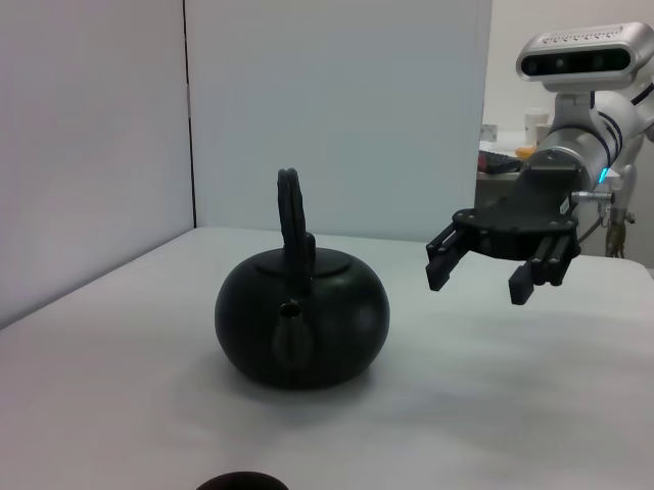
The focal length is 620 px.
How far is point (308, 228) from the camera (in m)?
0.896
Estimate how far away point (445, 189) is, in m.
0.830
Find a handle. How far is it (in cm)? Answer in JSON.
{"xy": [298, 242], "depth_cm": 41.9}
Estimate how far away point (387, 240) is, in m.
0.857
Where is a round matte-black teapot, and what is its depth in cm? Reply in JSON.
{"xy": [302, 315], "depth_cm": 41.7}
